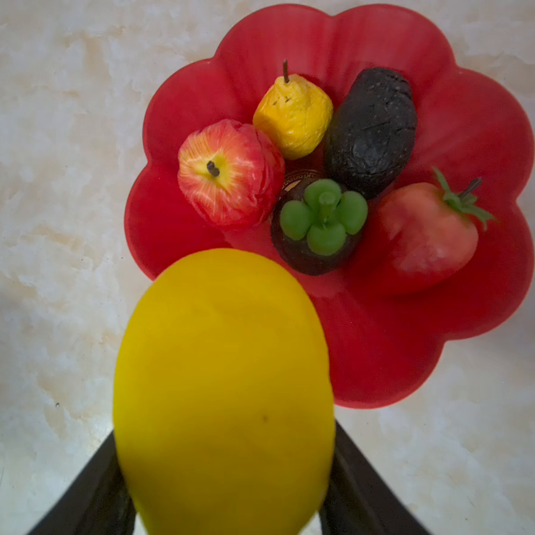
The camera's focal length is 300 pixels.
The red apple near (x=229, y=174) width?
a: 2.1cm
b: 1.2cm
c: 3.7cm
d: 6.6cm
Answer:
d
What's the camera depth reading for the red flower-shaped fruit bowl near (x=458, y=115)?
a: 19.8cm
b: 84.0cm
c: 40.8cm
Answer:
a
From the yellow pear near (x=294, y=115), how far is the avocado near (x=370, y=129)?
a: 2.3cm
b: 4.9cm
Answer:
b
